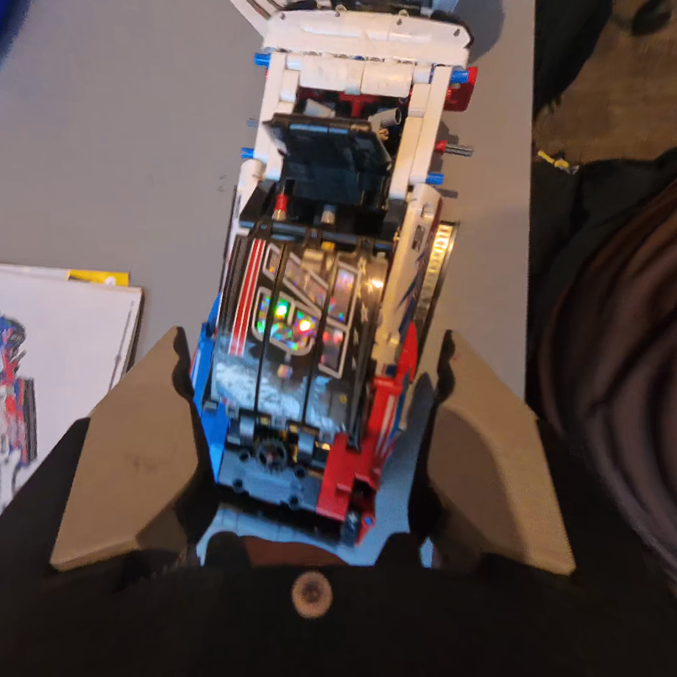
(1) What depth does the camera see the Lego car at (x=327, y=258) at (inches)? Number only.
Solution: 4.7
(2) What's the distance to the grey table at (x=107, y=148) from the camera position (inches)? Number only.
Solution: 10.4
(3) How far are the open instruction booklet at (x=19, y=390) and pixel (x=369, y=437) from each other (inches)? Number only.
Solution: 10.9
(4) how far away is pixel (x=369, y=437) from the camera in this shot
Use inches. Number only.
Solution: 5.6
